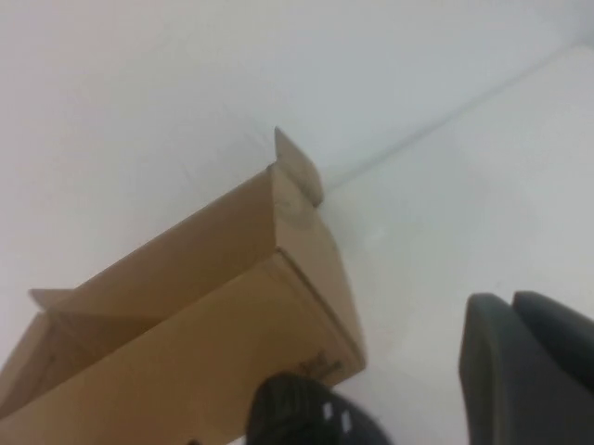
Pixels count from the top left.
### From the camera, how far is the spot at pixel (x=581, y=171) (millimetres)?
About 461 mm.

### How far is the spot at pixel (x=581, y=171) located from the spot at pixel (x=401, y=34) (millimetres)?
It comes to 251 mm.

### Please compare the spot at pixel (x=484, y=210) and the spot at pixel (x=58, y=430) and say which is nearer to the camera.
The spot at pixel (x=58, y=430) is in front.

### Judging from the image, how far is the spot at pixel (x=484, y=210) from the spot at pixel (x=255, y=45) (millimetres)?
Straight line: 292 mm.

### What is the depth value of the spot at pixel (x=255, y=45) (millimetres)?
Its depth is about 596 mm.

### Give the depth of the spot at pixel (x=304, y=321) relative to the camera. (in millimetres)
Looks like 401 mm.

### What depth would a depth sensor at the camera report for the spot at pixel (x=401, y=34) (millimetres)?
It's 611 mm away.

